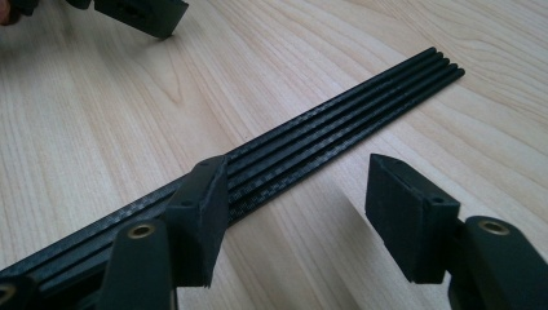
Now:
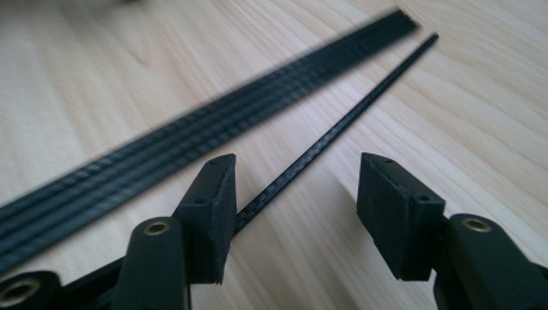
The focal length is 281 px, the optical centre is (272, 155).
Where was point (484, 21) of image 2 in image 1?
[524, 59]
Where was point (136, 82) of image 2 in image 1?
[169, 121]
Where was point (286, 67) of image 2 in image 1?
[317, 108]
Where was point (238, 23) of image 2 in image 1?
[269, 62]
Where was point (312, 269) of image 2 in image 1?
out of view
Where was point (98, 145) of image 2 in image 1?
[131, 187]
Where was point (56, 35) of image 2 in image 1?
[94, 74]
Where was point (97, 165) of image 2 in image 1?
[130, 209]
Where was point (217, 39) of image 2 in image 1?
[249, 78]
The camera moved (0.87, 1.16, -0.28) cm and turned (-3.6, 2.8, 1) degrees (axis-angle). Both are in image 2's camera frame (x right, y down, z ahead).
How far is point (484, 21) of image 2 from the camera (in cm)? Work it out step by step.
In image 1: (524, 59)
Lens distortion: small
Without the rotation = (524, 59) rotated by (3.6, -2.8, -1) degrees = (504, 39)
Shift in x = 504 - 484 = 20 px
Pixels from centre = 504 - 272 = 232 px
Depth = (focal length * move right - pixels from centre * move ahead) / shift = (281 * 0.87 - 232 * (-0.28)) / 20 = (244.47 - (-64.96)) / 20 = 309.43 / 20 = 15.5 cm
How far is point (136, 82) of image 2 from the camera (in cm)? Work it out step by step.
In image 1: (169, 121)
Lens distortion: small
Without the rotation = (169, 121) rotated by (3.6, -2.8, -1) degrees = (151, 104)
Shift in y = 104 - 82 = 22 px
Pixels from centre = 104 - 155 = -51 px
Depth = (focal length * move down - pixels from centre * move ahead) / shift = (281 * 1.16 - (-51) * (-0.28)) / 22 = (325.96 - 14.28) / 22 = 311.68 / 22 = 14.2 cm
